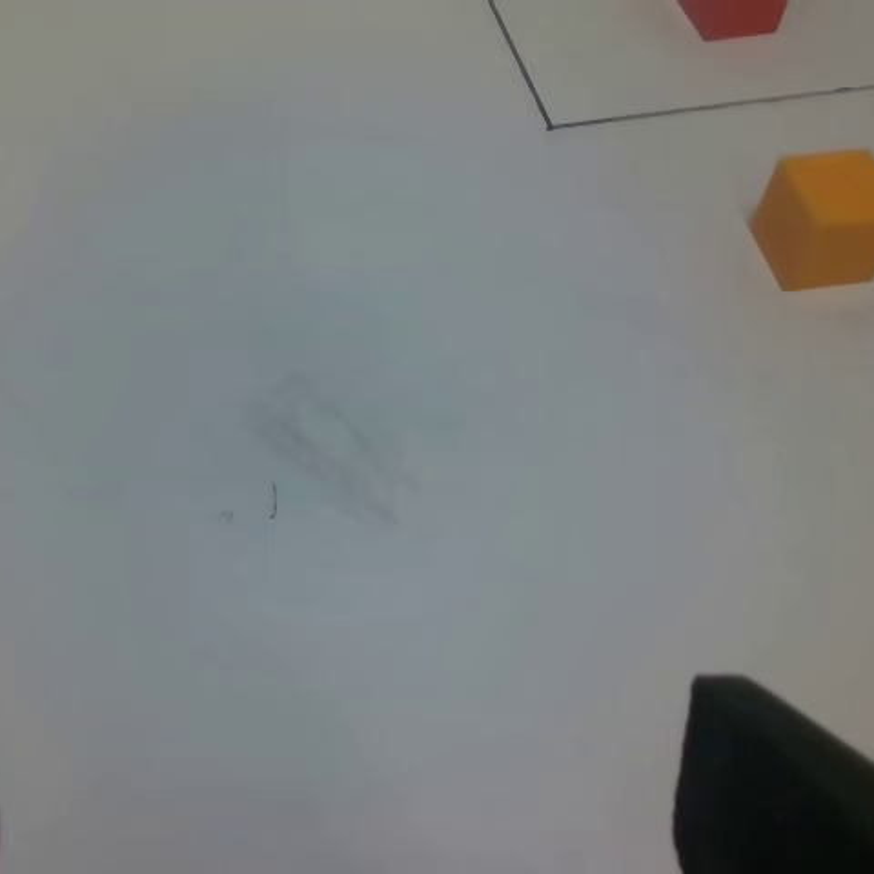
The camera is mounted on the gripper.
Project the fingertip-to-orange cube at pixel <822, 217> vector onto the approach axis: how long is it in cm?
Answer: 33.9 cm.
